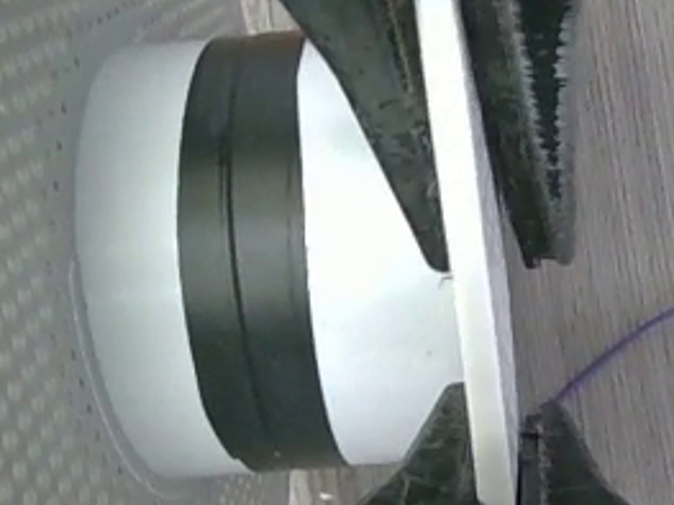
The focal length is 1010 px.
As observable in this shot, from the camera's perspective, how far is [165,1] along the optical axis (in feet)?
0.613

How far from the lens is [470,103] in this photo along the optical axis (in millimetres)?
95

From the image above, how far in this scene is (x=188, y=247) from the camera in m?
0.156

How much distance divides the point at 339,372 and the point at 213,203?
0.103ft

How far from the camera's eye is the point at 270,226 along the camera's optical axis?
0.500 feet

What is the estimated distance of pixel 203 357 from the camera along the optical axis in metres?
0.159

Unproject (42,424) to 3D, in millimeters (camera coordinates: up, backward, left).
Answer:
(-24, -145, 39)

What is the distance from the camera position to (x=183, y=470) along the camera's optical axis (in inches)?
6.91

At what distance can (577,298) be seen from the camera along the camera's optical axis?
283 mm

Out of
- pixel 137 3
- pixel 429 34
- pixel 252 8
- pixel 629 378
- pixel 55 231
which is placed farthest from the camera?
pixel 252 8

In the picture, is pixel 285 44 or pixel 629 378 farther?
pixel 629 378

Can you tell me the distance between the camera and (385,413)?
0.160m

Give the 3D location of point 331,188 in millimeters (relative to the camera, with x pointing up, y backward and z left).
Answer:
(9, -151, 0)

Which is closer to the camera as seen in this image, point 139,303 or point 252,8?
point 139,303

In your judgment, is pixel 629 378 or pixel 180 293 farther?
pixel 629 378

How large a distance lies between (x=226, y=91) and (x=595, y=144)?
15.8 centimetres

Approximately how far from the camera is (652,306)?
0.279 metres

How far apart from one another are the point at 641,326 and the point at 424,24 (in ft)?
0.673

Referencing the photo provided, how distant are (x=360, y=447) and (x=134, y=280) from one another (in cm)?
4.5

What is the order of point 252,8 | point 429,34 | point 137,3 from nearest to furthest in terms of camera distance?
point 429,34 < point 137,3 < point 252,8

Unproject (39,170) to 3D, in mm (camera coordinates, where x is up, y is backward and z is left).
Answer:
(11, -150, 40)

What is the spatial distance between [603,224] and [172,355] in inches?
6.42

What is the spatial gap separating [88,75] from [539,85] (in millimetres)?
84
